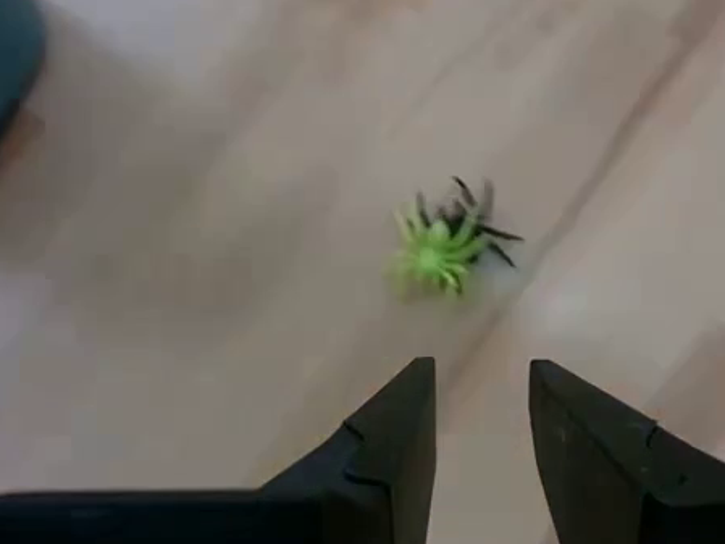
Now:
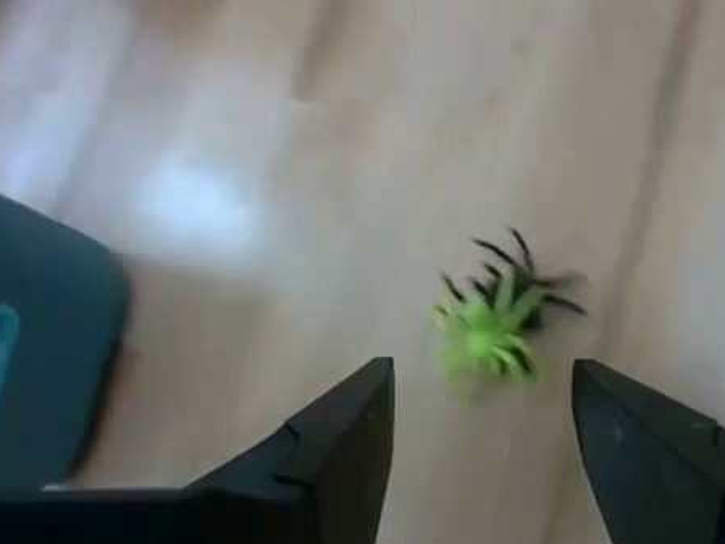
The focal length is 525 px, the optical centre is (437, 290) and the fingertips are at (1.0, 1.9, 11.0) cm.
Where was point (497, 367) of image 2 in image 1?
[437, 281]
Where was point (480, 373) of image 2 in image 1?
[422, 281]
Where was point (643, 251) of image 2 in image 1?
[575, 224]
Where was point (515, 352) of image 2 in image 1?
[456, 276]
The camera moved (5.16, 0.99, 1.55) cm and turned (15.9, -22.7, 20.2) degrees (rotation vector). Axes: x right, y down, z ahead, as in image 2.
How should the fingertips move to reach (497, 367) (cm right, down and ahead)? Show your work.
Match in image 1: (437, 281)
Lens distortion: small
Corrected for the turn = (437, 281) rotated by (-15.9, 22.7, -20.2) degrees = (682, 395)
Disparity in x = 682 - 497 = 185 px
Pixels from centre = 682 - 437 = 245 px
Depth = (focal length * move right - pixels from centre * move ahead) / disparity = (525 * 5.16 - 245 * 1.55) / 185 = (2709 - 379.75) / 185 = 2329.25 / 185 = 12.6 cm
Right of the camera = (x - centre x) * depth / focal length = (497 - 437) * 12.6 / 525 = 1.4 cm
Down from the camera = (y - centre y) * depth / focal length = (367 - 290) * 12.6 / 525 = 1.8 cm
Offset = (right, down, depth) - fingertips = (1.4, 1.8, 12.6) - (1.0, 1.9, 11.0) = (0.4, -0.1, 1.6) cm
Would the fingertips close on that exact spot? no
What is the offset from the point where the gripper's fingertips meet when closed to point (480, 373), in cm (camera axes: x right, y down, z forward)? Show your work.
Match in image 1: (422, 281)
Lens distortion: small
Corrected for the turn = (422, 281) rotated by (-15.9, 22.7, -20.2) degrees = (665, 400)
Disparity in x = 665 - 480 = 185 px
Pixels from centre = 665 - 437 = 228 px
Depth = (focal length * move right - pixels from centre * move ahead) / disparity = (525 * 5.16 - 228 * 1.55) / 185 = (2709 - 353.4) / 185 = 2355.6 / 185 = 12.7 cm
Right of the camera = (x - centre x) * depth / focal length = (480 - 437) * 12.7 / 525 = 1.0 cm
Down from the camera = (y - centre y) * depth / focal length = (373 - 290) * 12.7 / 525 = 2.0 cm
Offset = (right, down, depth) - fingertips = (1.0, 2.0, 12.7) - (1.0, 1.9, 11.0) = (0.0, 0.1, 1.7) cm
Would the fingertips close on that exact spot? no
